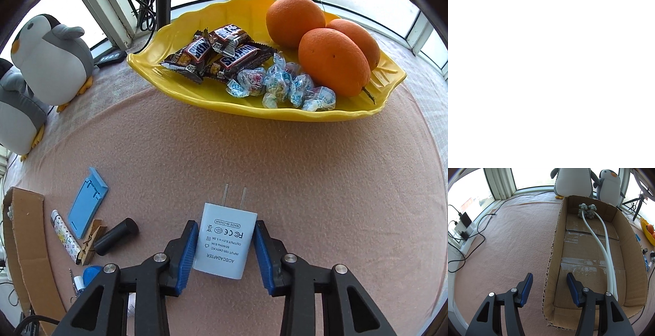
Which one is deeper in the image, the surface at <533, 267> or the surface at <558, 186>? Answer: surface at <558, 186>
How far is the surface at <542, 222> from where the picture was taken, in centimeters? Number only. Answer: 20.6
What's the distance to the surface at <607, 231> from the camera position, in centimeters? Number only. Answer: 17.1
